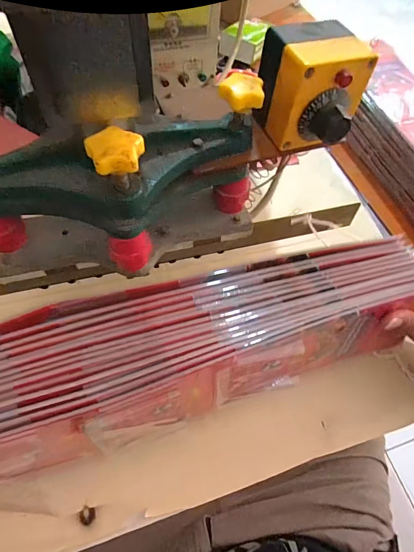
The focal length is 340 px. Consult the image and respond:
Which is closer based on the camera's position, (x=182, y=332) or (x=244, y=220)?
(x=182, y=332)

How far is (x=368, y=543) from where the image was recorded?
442 mm

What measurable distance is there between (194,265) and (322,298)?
0.201 meters

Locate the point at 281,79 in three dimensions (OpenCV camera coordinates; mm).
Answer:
(61, -161, 277)

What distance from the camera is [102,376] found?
256 mm

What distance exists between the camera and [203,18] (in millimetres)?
439

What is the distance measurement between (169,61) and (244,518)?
0.662 m

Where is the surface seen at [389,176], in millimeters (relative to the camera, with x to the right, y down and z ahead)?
(290, -158, 536)

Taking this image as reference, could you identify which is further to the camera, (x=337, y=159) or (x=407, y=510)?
(x=407, y=510)

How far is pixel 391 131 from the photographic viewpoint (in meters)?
0.515

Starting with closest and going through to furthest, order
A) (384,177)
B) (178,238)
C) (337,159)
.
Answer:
(178,238) → (384,177) → (337,159)

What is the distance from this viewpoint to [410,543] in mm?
1029

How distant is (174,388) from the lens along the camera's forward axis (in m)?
0.274

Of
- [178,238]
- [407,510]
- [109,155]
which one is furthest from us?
[407,510]

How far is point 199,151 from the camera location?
11.30 inches

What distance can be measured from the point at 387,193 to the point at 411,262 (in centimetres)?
27.6

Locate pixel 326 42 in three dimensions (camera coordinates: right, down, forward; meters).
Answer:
(0.094, -0.184, 0.266)

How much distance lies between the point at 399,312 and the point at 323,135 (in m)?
0.175

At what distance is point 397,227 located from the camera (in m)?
0.539

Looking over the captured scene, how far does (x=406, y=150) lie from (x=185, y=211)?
0.374 metres

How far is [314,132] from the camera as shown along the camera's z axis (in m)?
0.297

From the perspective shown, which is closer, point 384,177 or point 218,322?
point 218,322

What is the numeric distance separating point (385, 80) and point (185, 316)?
0.551m
